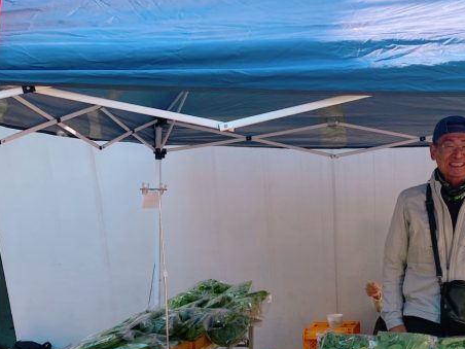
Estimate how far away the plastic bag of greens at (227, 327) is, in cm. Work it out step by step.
Edge pixels: (205, 327), (249, 327)
Real size ≈ 28.8 cm
Size in pixels = 249 − 205 = 44 px
Focal length ≈ 770 px
Depth = focal length × real size / size in pixels = 770 × 28.8 / 44 = 504.0 cm
